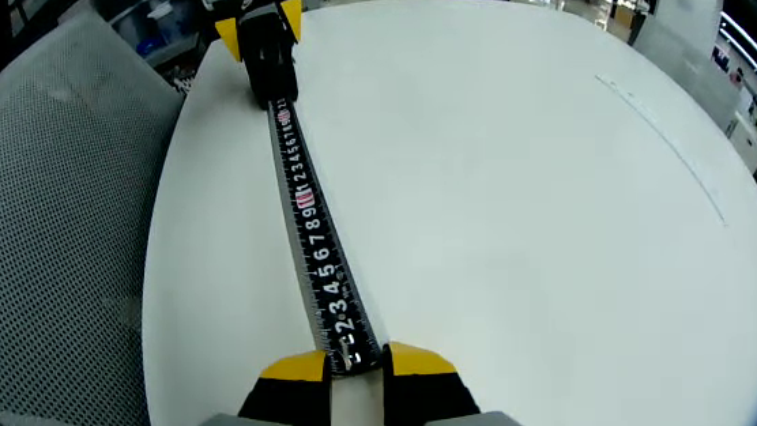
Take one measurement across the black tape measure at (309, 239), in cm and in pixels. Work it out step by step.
Actual size ≈ 2.6 cm
Endpoints: (291, 246), (333, 231)
Size in the image = √((333 − 291)² + (246 − 231)²) = 45 px
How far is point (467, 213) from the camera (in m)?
0.167
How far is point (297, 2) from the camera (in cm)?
21.6
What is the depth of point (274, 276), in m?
0.153
